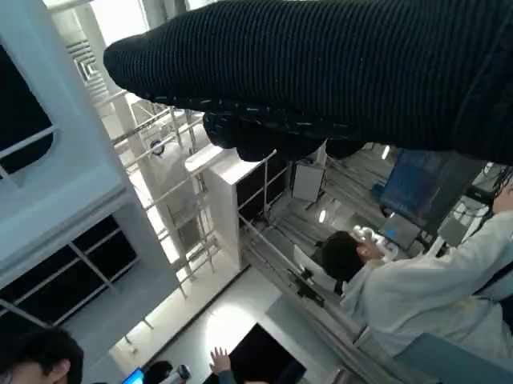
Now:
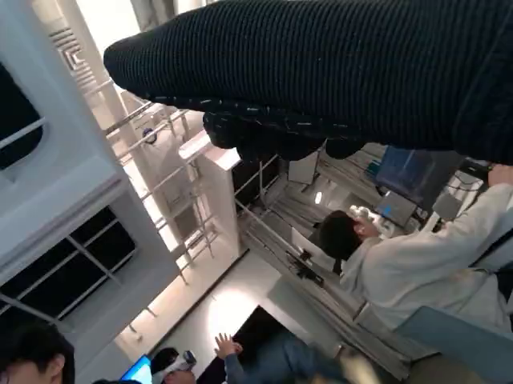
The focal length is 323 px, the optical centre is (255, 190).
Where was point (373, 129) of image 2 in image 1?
on the gripper
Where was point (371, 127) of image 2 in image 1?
on the gripper
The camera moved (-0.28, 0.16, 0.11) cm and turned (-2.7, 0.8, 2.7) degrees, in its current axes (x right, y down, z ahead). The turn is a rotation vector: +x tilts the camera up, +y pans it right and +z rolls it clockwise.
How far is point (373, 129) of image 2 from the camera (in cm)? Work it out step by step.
Same point in image 1: it moves with the camera, so can't triangulate
Depth ≈ 6.8 cm
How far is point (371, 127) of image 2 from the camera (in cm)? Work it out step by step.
Same point in image 1: it moves with the camera, so can't triangulate
Depth ≈ 6.8 cm
